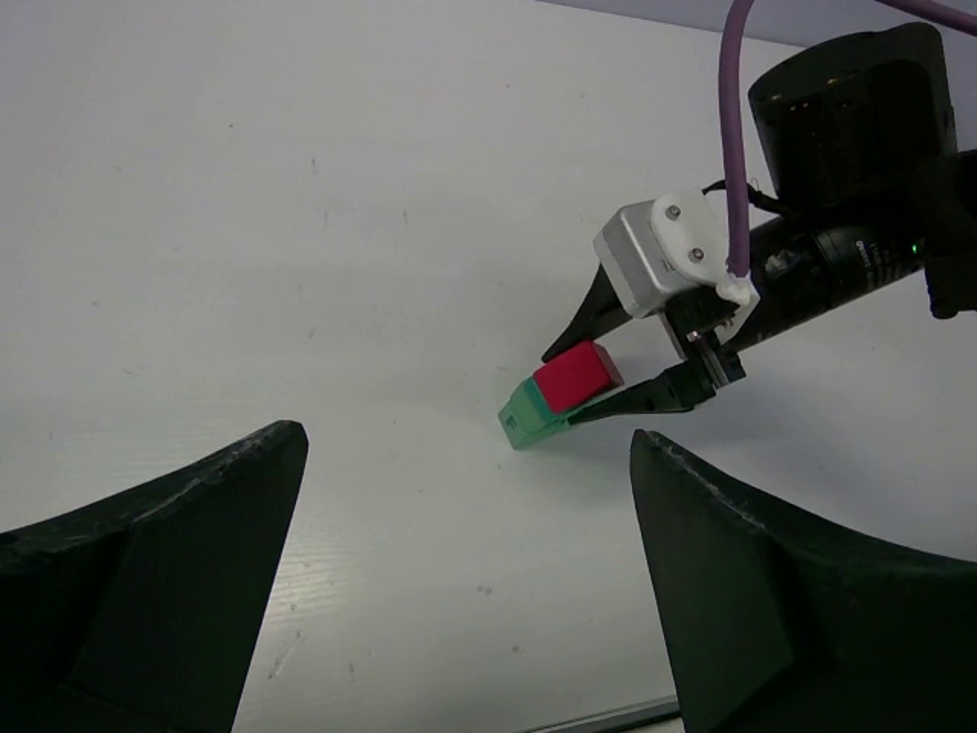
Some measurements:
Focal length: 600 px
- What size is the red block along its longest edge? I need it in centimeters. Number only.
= 4.6
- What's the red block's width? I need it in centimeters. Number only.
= 3.2
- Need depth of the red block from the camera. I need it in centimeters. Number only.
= 36.0
